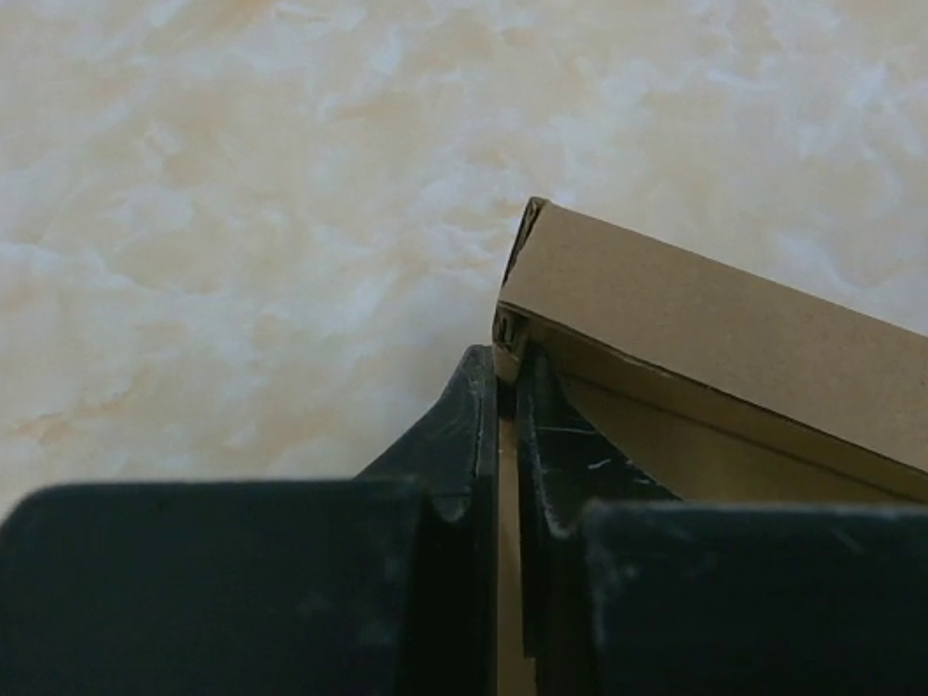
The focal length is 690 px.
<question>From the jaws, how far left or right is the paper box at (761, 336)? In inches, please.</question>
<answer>Right by 2.0 in.</answer>
